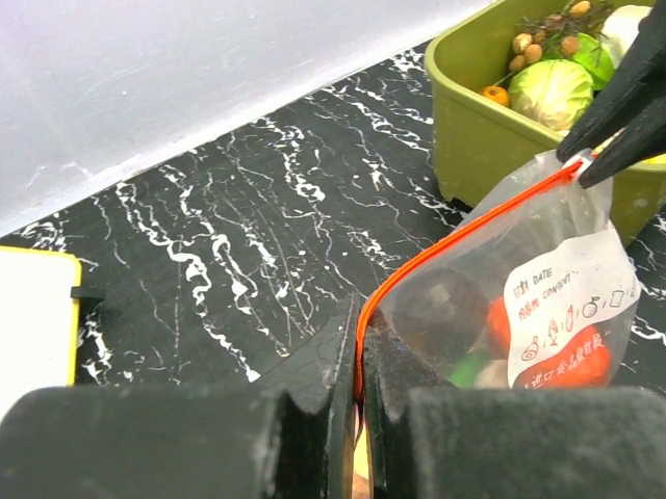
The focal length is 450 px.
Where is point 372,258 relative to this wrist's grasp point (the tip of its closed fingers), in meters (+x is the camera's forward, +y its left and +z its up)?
(0.353, -0.035, 0.010)

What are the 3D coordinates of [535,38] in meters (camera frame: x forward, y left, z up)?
(0.542, -0.252, 0.263)

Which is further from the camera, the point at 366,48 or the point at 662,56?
the point at 366,48

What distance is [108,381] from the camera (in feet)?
1.449

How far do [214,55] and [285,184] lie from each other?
0.204 m

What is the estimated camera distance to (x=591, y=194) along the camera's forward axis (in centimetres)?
20.7

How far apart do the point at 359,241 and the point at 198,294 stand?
0.186 metres

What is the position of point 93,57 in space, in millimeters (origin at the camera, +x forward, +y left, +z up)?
(538, 276, 222)

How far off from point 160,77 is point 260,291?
1.053ft

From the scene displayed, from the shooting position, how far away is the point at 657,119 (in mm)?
168

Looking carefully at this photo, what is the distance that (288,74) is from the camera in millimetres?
696

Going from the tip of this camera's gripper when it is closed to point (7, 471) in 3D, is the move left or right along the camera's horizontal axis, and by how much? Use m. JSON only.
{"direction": "left", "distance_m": 0.032}

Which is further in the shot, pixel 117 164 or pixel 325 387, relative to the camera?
pixel 117 164

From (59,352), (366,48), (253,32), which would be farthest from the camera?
(366,48)

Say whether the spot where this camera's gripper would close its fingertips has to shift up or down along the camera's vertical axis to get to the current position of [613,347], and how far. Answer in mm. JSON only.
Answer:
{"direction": "down", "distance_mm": 33}

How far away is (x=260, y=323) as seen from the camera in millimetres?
464

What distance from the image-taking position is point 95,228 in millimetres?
570

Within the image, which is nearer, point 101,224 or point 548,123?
point 548,123

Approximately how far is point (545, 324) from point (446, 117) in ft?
0.954

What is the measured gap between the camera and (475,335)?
18.6 cm

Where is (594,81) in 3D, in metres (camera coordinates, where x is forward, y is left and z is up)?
(0.530, -0.323, 0.208)

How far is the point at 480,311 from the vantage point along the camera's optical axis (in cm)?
18.6

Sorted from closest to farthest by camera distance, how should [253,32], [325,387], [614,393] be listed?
1. [614,393]
2. [325,387]
3. [253,32]

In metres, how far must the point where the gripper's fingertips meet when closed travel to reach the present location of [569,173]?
0.125

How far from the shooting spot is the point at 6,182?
22.36 inches

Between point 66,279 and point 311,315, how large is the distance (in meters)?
0.257
